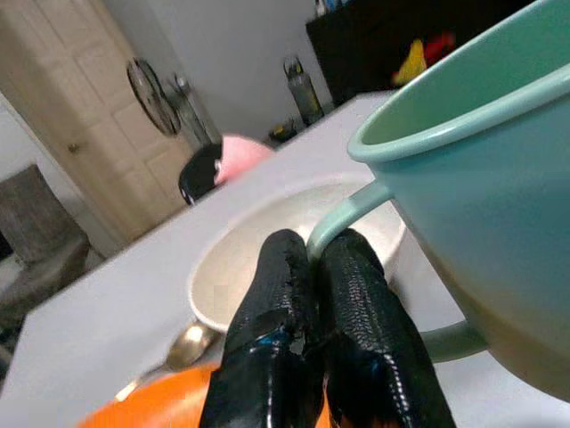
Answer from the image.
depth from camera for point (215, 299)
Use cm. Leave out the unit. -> 27.6
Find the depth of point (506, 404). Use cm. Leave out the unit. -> 16.7
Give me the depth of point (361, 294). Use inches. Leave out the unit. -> 2.6
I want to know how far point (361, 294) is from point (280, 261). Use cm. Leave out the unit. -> 1.9
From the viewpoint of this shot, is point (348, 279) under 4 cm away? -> No.
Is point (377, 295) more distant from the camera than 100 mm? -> No.
